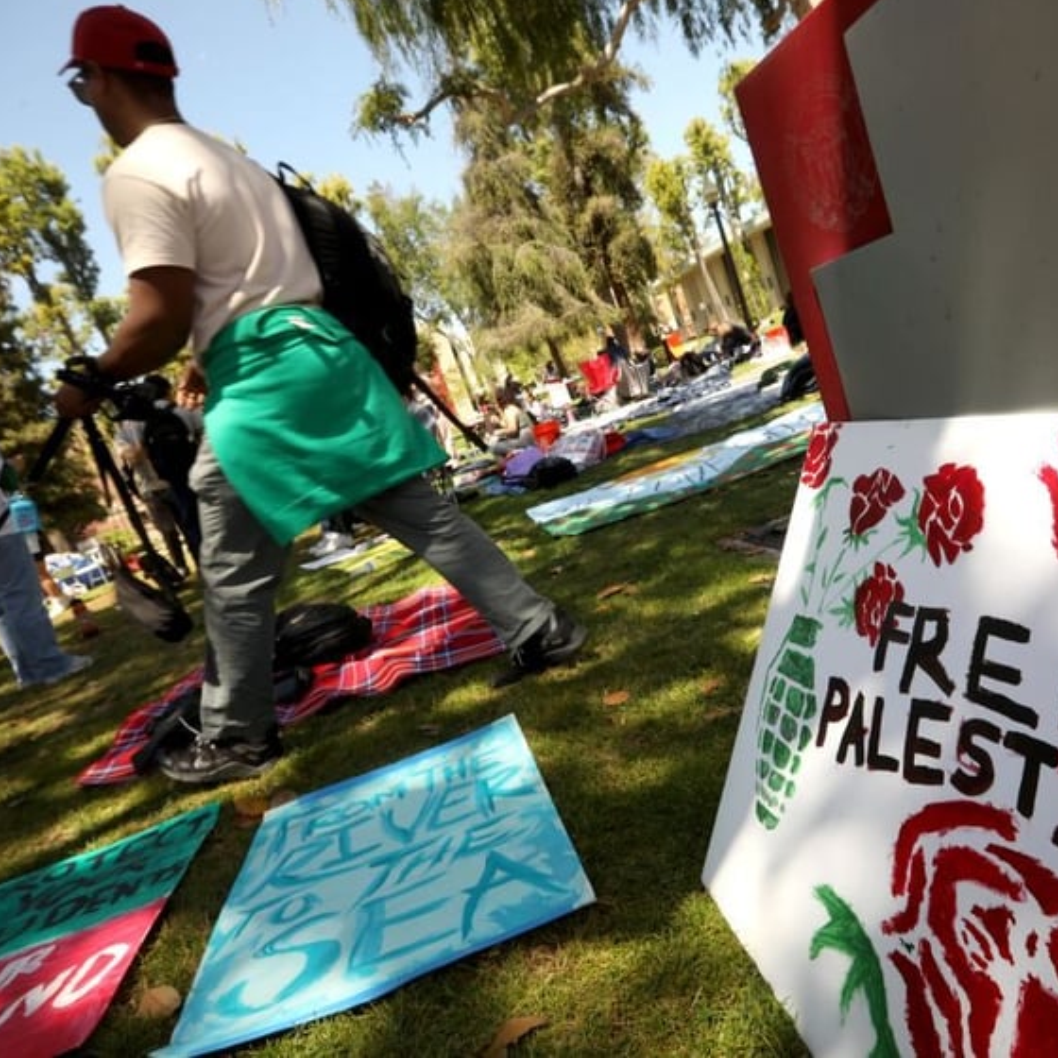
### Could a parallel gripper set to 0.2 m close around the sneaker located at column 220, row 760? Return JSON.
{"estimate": true}

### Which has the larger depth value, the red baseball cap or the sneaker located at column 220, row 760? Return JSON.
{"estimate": "sneaker"}

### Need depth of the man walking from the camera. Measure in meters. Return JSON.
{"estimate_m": 1.92}

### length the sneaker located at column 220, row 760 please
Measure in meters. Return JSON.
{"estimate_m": 0.29}

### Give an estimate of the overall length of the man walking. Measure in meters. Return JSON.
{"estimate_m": 1.61}

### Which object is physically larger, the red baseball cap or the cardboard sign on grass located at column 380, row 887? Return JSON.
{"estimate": "cardboard sign on grass"}

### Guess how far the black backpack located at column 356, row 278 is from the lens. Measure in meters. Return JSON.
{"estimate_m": 2.12}

